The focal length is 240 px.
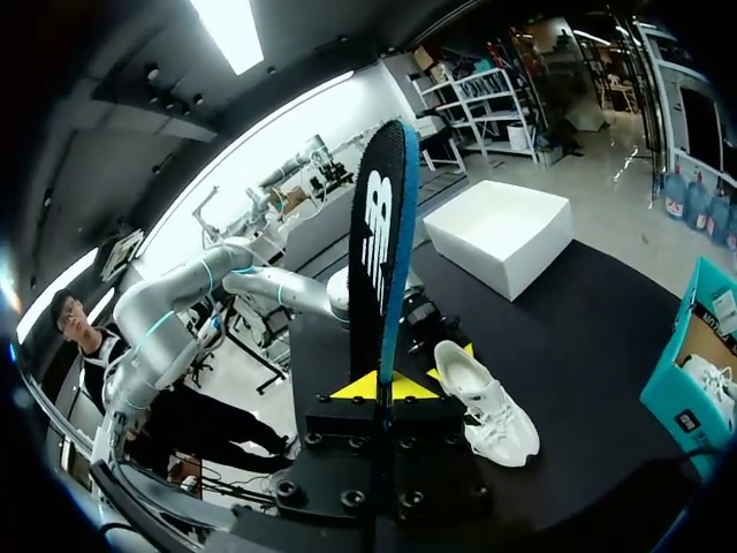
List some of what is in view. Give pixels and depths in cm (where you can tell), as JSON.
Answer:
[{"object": "shoe", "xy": [491, 406], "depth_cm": 31.8}, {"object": "white box", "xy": [502, 229], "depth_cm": 74.8}, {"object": "black insole", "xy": [375, 218]}, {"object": "teal shoebox", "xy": [689, 399]}]

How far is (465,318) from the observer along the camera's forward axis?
0.594 meters

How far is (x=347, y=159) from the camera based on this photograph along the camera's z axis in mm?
3556

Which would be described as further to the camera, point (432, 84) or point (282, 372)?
point (432, 84)

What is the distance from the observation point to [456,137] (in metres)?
3.962

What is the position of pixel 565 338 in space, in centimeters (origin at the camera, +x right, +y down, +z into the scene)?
(38.8, 11.7, 40.6)

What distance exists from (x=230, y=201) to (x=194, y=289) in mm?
4238

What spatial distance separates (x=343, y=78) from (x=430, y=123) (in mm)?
2096

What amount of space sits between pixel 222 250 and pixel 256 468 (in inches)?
54.45

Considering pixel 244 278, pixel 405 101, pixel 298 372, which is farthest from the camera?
pixel 405 101

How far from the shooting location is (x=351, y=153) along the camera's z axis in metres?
3.526

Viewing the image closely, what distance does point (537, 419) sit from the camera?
0.331 metres

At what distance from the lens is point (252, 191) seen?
1187 millimetres

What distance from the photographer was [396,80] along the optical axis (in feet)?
11.357

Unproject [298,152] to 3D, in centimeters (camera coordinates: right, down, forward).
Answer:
(-56.3, -84.8, 133.2)

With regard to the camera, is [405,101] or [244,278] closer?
[244,278]

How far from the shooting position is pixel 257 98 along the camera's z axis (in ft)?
9.732

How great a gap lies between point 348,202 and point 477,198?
1451 mm
